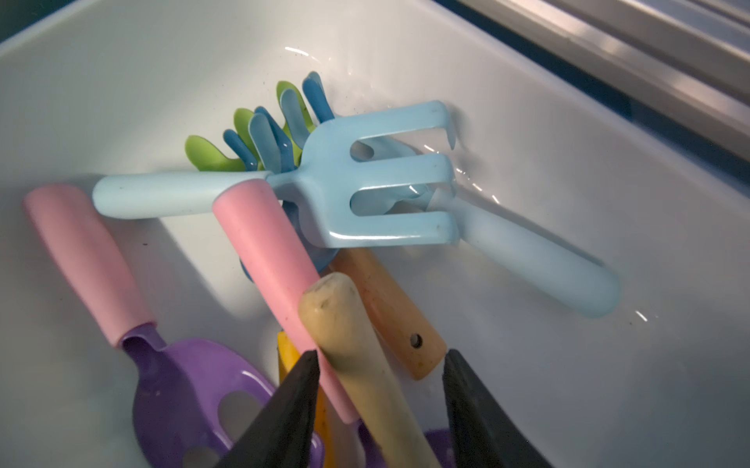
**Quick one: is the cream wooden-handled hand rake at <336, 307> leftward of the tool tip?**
Yes.

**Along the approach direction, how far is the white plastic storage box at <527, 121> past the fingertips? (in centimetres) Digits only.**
7.4

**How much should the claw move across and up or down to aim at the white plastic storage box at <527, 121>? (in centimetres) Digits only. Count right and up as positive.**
[7.4, 7.2]

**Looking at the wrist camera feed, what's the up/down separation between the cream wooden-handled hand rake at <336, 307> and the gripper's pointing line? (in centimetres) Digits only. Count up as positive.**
2.6

